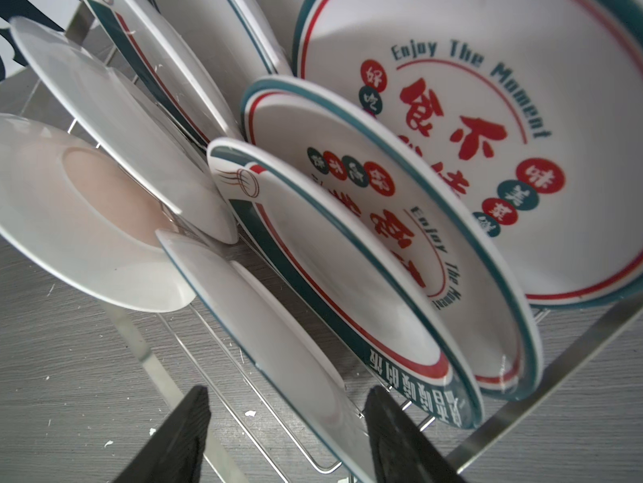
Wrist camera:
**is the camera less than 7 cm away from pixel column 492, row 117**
no

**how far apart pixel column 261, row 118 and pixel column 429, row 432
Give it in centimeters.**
Somewhere around 26.8 cm.

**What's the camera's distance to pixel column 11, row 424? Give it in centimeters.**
It's about 34.8 cm away.

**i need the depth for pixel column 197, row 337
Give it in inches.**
That's 11.5 in.

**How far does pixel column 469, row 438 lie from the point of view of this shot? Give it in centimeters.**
Roughly 23.8 cm from the viewpoint.

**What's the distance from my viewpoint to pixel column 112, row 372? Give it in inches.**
Looks like 12.4 in.

